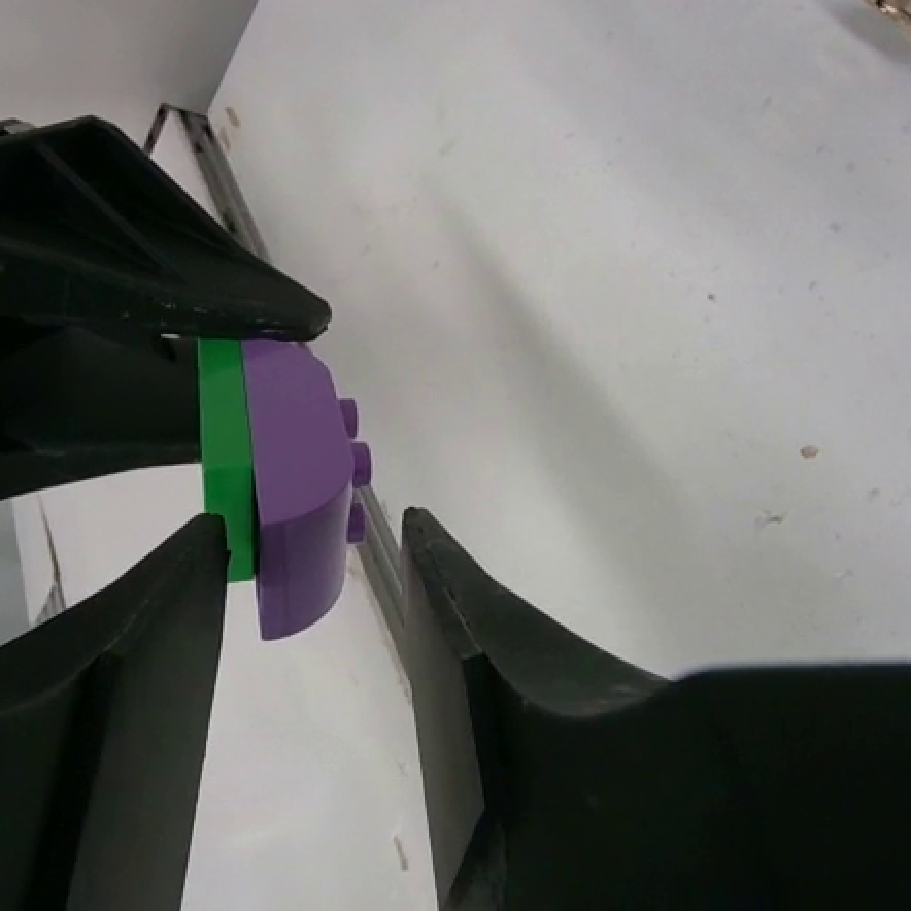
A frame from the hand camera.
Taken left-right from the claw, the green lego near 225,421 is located 0.02m to the left.
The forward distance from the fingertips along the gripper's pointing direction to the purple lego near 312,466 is 0.01m.
